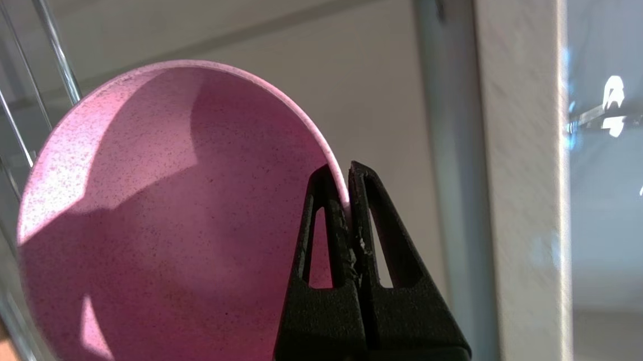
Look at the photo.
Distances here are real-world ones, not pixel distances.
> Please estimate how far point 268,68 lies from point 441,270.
20.4 cm.
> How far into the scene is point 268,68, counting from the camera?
27.8 cm.
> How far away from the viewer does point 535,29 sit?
19.7 cm.
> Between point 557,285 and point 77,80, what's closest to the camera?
Point 557,285.
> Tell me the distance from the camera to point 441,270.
27.5 cm.
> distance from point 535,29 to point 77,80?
37.5 cm.
